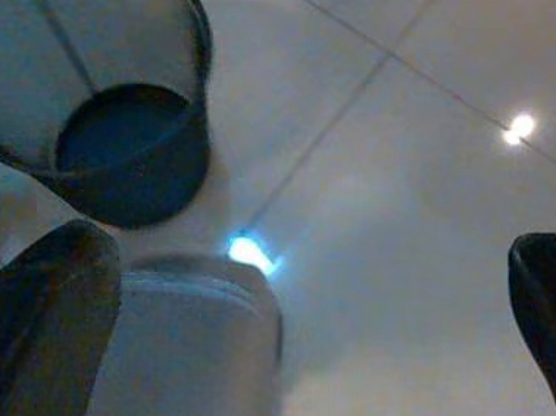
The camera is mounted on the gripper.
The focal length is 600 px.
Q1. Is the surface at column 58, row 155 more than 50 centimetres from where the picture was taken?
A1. yep

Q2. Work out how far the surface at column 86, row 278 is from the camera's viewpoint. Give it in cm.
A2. 8.3

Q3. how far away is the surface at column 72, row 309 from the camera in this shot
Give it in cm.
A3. 7.8

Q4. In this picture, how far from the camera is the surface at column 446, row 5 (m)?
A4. 0.842

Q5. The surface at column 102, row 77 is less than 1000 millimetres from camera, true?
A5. yep

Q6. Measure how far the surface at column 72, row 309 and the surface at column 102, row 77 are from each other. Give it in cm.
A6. 73.2

